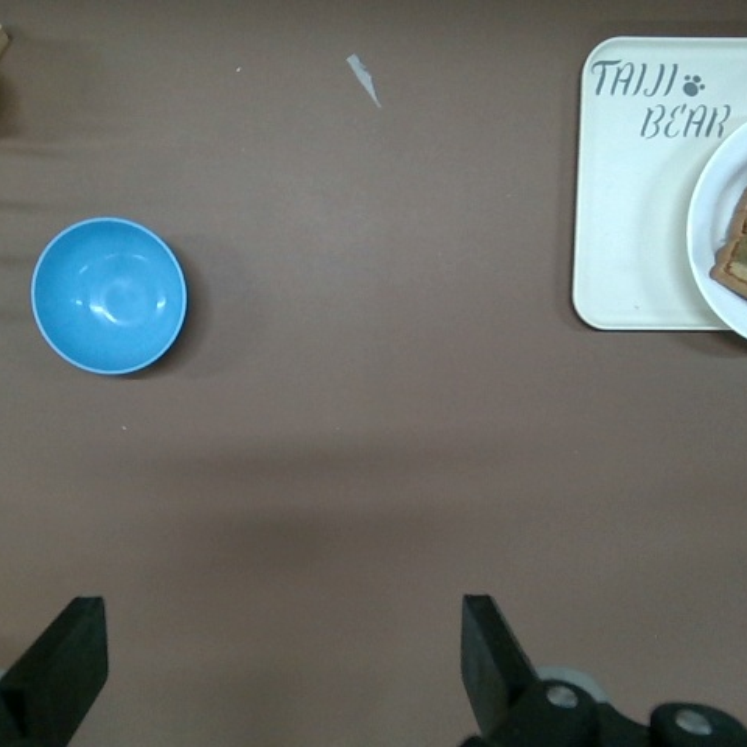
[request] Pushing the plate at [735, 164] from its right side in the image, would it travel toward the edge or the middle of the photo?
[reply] the middle
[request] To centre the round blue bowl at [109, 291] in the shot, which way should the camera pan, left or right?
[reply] left
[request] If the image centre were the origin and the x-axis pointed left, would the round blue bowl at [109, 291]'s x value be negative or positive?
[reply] positive
